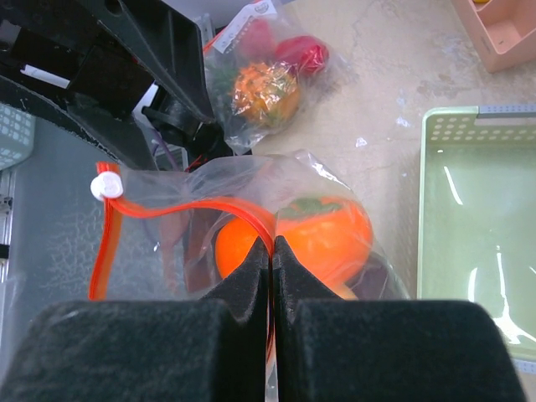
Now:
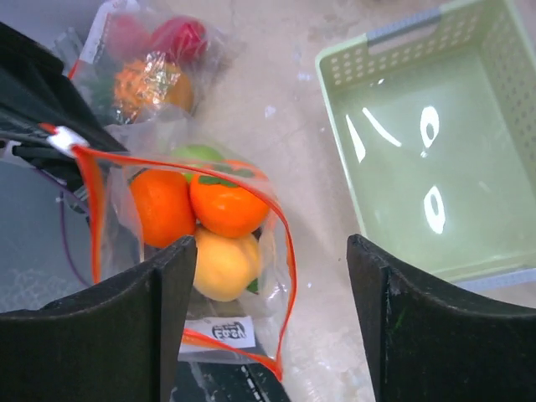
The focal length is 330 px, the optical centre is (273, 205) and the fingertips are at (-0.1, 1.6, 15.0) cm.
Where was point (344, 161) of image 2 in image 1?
[422, 209]
